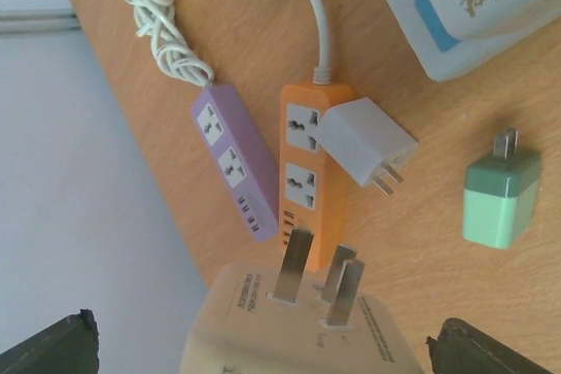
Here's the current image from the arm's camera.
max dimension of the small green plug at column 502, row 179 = 0.063 metres
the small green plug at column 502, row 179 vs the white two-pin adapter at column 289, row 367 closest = the white two-pin adapter
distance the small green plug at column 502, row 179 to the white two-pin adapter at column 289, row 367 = 0.173 metres
